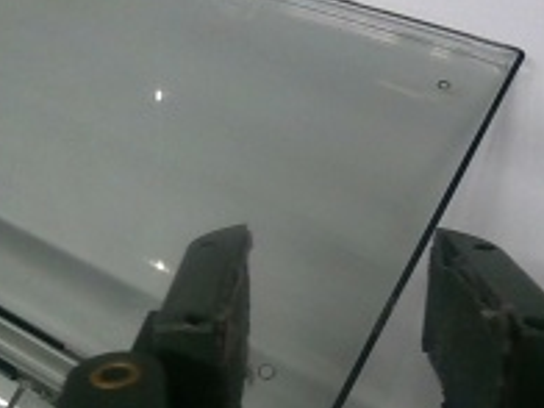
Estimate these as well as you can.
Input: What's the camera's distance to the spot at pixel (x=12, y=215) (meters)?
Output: Around 0.173 meters
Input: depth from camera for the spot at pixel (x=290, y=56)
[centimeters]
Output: Around 17.7 centimeters
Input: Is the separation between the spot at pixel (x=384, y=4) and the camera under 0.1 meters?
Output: No
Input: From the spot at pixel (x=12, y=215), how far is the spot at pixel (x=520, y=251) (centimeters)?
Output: Around 13.6 centimeters
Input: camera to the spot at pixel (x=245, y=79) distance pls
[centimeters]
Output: Around 17.7 centimeters
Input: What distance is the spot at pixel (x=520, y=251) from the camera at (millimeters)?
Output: Around 141 millimeters
